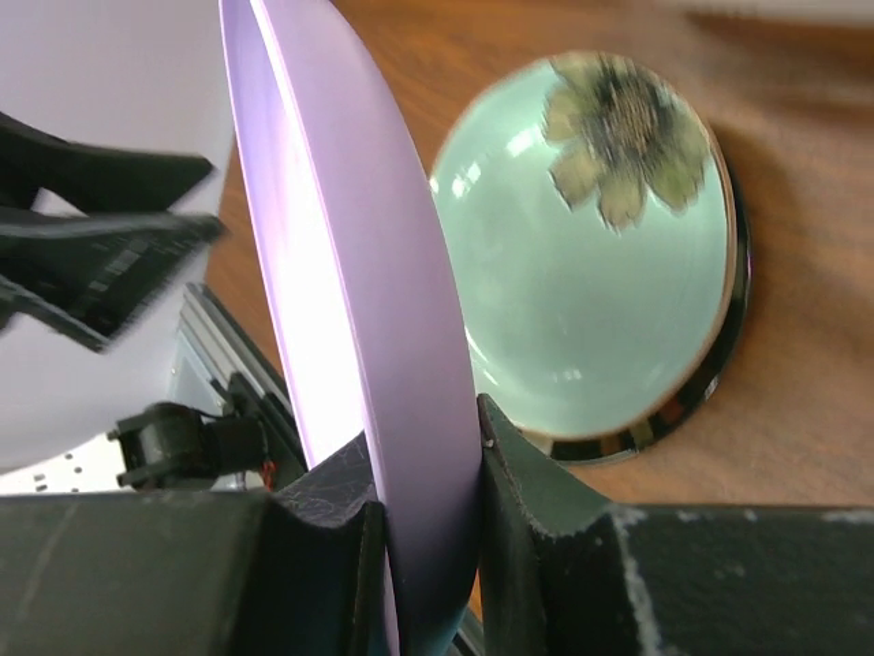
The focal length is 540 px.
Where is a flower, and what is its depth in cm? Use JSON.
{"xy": [626, 133], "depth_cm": 25.9}
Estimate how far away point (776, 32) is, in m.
0.26
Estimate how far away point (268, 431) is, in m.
0.60
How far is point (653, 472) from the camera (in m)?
0.31
